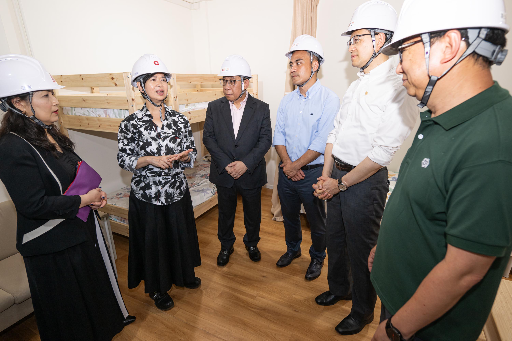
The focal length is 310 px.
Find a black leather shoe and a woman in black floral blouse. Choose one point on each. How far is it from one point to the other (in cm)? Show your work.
Black leather shoe: pixel (352, 325), depth ≈ 189.7 cm
Woman in black floral blouse: pixel (158, 189), depth ≈ 193.7 cm
Difference in the image plane ≈ 148.1 cm
Depth difference = 193.7 - 189.7 = 4.0 cm
Total distance = √(difference in the image plane² + depth difference²) = √(148.1² + 4.0²) = 148.2 cm
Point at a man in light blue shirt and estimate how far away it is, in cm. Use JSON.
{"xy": [303, 151], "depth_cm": 226.9}
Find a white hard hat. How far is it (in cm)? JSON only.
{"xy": [148, 67], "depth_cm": 189.5}
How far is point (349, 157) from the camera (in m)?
1.725
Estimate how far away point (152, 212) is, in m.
1.965
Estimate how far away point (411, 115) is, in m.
1.521
